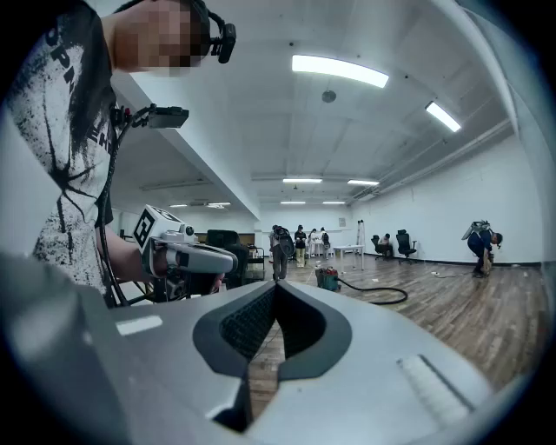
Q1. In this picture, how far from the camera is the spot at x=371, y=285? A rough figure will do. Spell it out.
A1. Two hundred twenty-five centimetres.

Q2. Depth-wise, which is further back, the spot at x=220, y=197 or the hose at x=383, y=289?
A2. The spot at x=220, y=197.

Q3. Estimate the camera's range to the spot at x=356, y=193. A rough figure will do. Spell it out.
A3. Six hundred fifteen centimetres.

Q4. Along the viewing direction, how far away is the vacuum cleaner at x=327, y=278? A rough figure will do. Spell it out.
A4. Two hundred thirty-six centimetres.

